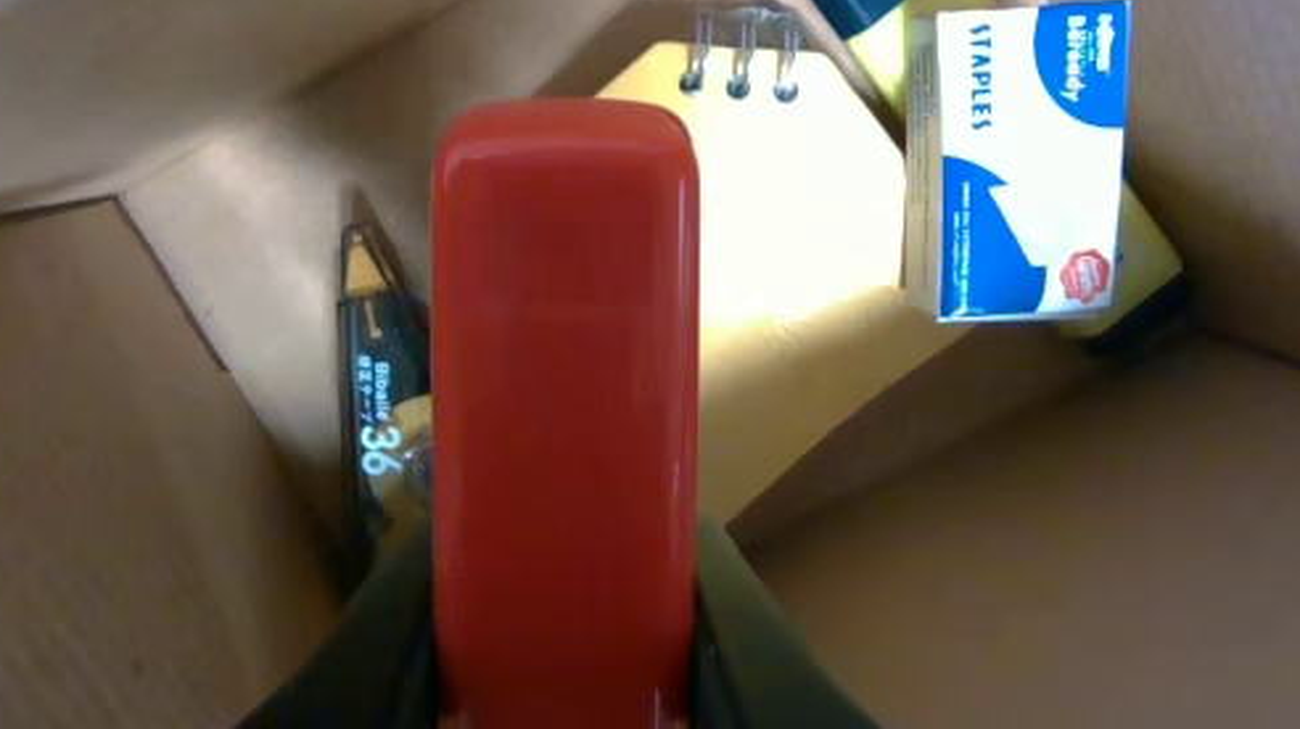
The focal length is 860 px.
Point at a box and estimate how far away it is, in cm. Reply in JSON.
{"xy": [1018, 69], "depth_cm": 13.7}
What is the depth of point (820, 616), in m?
0.153
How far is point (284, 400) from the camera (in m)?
0.180
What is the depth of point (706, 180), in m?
0.158
